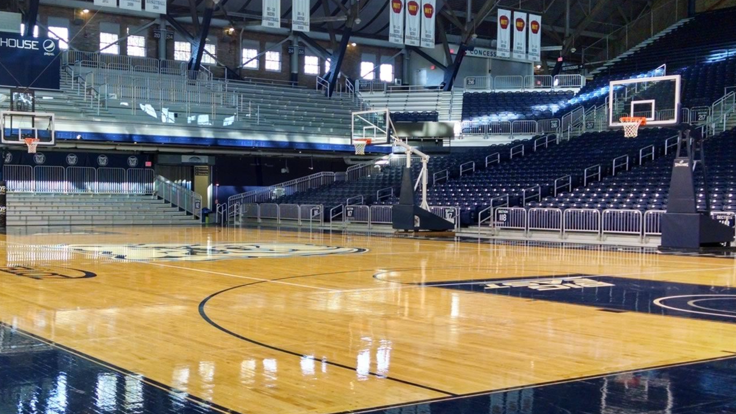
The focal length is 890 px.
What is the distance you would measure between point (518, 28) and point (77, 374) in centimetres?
3505

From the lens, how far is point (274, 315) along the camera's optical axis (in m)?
9.48

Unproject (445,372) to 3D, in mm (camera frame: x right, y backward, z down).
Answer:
(575, -6653, 1238)

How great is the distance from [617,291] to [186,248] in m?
10.8

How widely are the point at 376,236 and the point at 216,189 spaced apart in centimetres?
1458

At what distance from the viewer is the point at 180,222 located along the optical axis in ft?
113

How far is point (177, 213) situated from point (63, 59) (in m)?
7.98

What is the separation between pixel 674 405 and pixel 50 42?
31.4 meters

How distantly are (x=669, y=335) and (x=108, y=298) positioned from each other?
6.41 metres

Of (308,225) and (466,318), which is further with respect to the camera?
(308,225)

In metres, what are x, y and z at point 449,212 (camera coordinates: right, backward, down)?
(2.59, -28.84, 0.18)

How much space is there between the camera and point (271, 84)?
41.1 metres

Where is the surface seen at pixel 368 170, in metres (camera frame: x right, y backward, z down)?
(0.01, -39.24, -1.59)

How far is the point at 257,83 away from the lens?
134 feet

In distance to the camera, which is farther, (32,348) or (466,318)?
(466,318)

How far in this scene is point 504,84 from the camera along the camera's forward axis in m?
44.1

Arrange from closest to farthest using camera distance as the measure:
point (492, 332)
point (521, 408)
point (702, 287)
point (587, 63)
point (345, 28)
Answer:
1. point (521, 408)
2. point (492, 332)
3. point (702, 287)
4. point (345, 28)
5. point (587, 63)

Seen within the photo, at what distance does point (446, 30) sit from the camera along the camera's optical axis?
46.6 meters

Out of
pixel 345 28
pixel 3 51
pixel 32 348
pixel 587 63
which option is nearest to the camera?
pixel 32 348

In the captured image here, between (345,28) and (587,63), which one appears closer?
(345,28)

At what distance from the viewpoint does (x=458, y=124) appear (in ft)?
134

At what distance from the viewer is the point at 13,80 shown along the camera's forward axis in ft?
106

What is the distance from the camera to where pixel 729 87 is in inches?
1378
